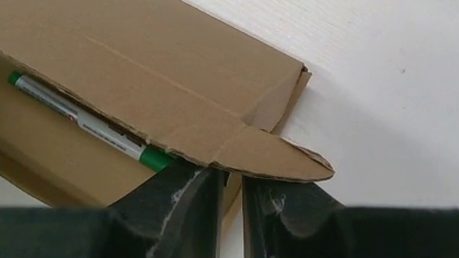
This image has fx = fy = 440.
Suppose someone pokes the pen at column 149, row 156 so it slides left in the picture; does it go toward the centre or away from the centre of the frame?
away from the centre
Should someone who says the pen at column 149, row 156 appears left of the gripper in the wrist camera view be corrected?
no
